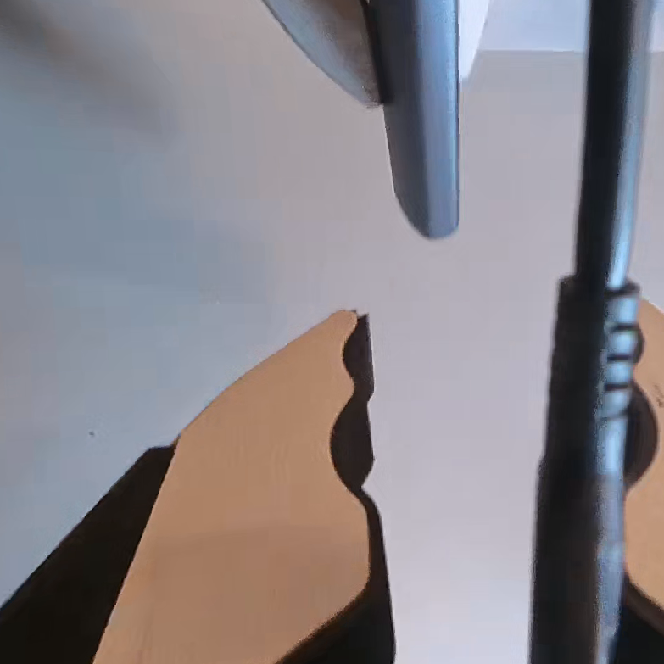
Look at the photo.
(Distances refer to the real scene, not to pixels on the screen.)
The Euclidean distance from point (516, 549) to point (206, 324) measures 13 cm.
Depth comparison of point (498, 153) and point (591, 386): the farther is point (498, 153).
Point (206, 324) lies at roughly 23 cm from the camera.
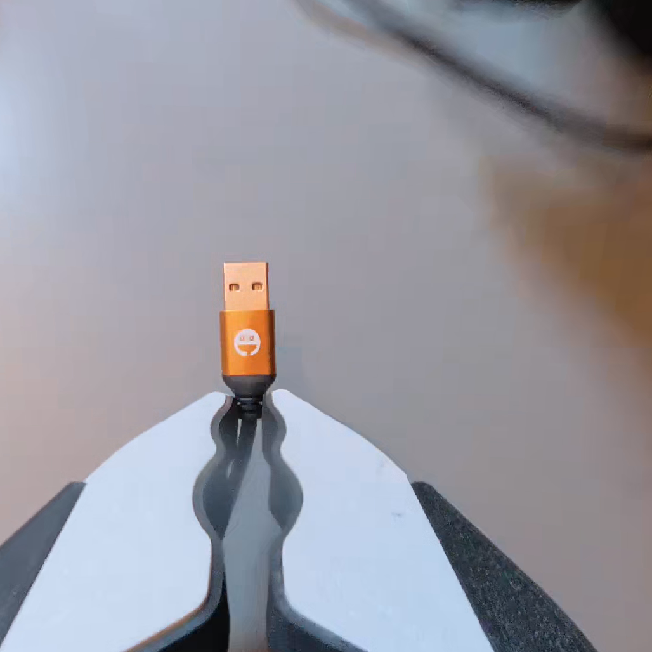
The Euclidean distance from point (260, 115) to point (530, 482) measures 17 cm.
Depth comparison of point (428, 561) and point (332, 155): the farther is point (332, 155).
Point (2, 346) lies at roughly 15 cm from the camera.
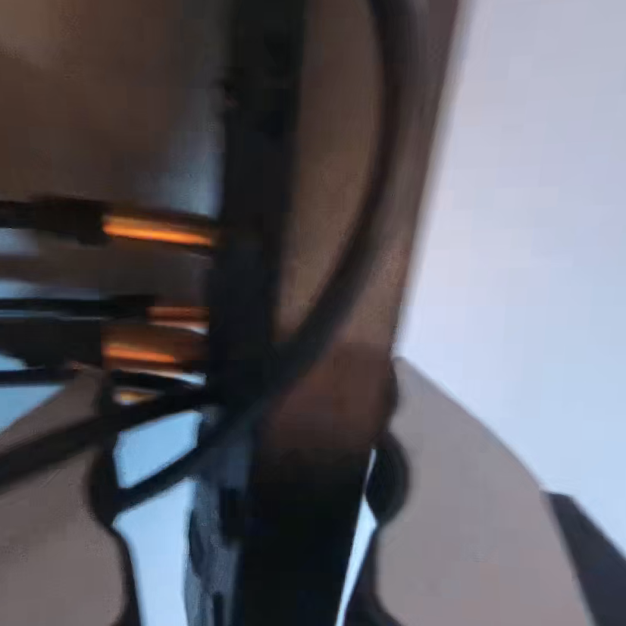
The Euclidean distance from point (549, 126) to point (325, 576) measures 12 cm.
Depth comparison of point (593, 543) and point (549, 126): the farther is point (549, 126).
Point (325, 576) lies at roughly 9 cm from the camera.
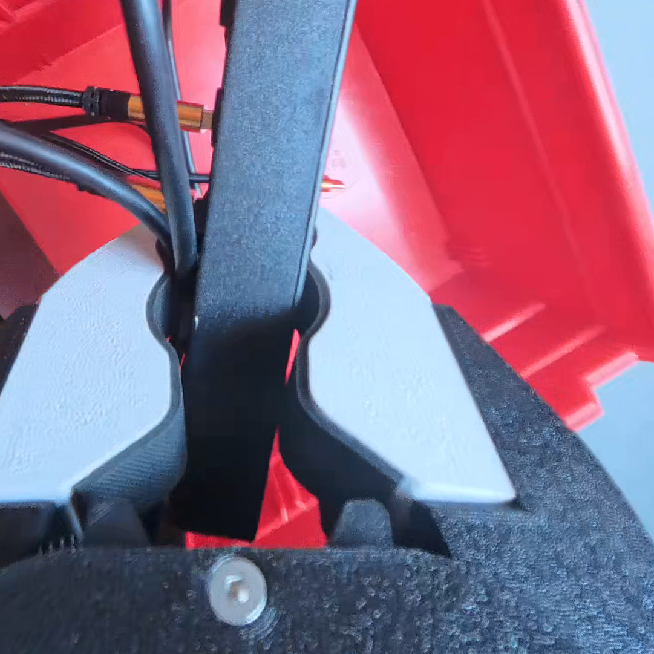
The Euclidean distance from point (176, 397) to point (455, 373) measures 4 cm.
Depth comparison of point (383, 613) and point (198, 138): the farther is point (198, 138).
Point (128, 368) lies at roughly 8 cm from the camera.
